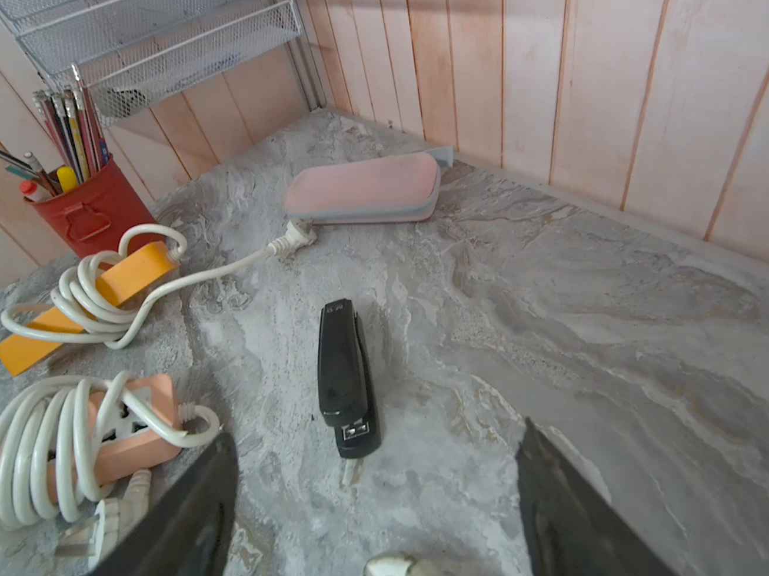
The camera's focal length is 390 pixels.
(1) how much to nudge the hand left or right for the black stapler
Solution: 24 millimeters to the left
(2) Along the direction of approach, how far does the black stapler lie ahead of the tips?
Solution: approx. 123 millimeters
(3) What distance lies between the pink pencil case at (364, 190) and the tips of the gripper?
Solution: approx. 333 millimeters
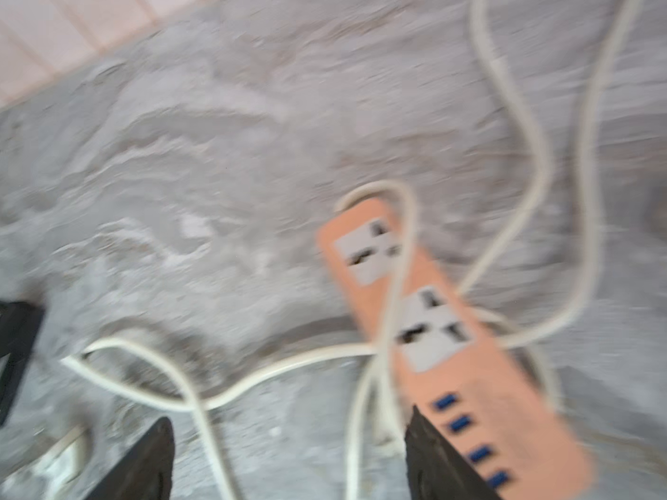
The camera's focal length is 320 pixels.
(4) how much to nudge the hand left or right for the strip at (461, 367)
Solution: 82 millimeters to the right
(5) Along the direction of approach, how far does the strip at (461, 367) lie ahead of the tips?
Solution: approx. 54 millimeters
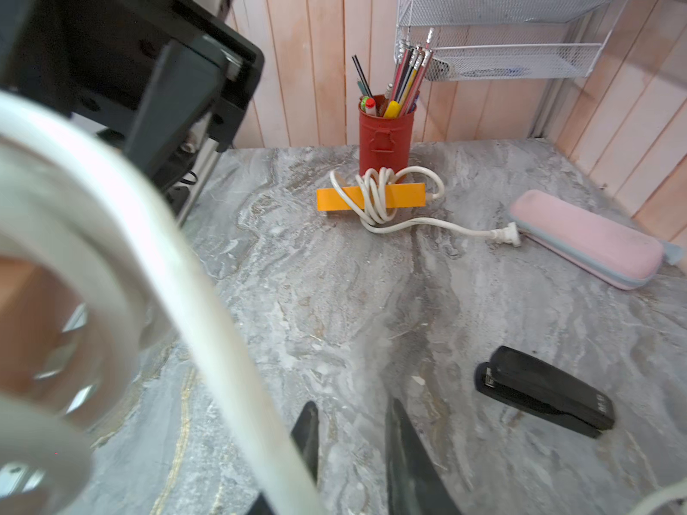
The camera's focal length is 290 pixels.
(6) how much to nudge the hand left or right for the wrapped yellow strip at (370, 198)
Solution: 18 millimeters to the right
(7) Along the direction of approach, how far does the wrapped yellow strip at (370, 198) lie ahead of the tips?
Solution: approx. 332 millimeters
